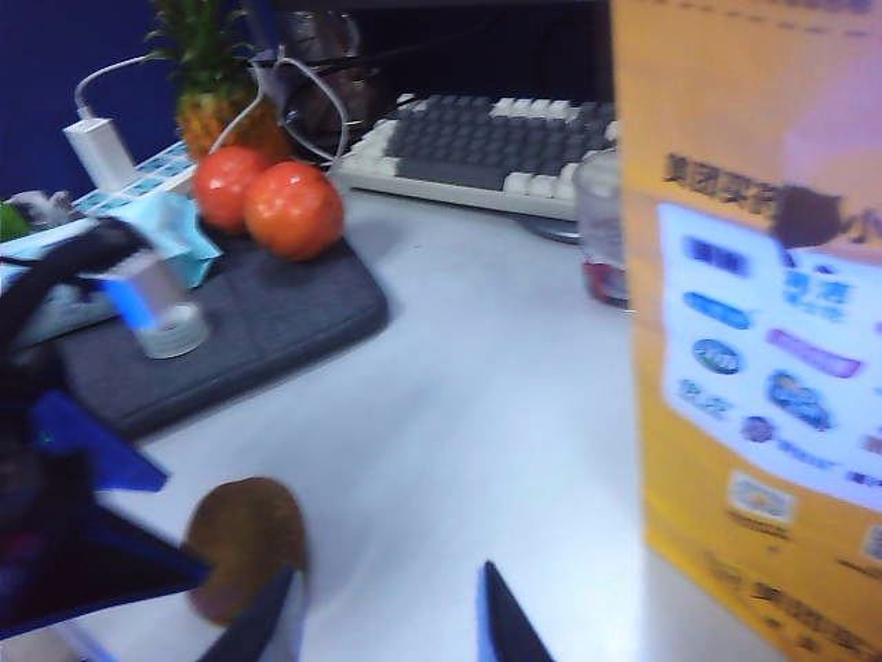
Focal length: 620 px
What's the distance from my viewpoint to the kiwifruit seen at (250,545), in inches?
Depth: 11.5 inches.

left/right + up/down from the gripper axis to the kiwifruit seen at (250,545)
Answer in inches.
You'd move 3.4 inches left and 6.2 inches down.

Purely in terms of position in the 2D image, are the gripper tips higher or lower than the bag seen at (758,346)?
In the 2D image, the gripper tips appear lower than the bag seen at (758,346).

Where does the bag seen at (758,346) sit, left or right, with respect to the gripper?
Going by the photo, right.

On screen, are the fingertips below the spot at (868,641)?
No.

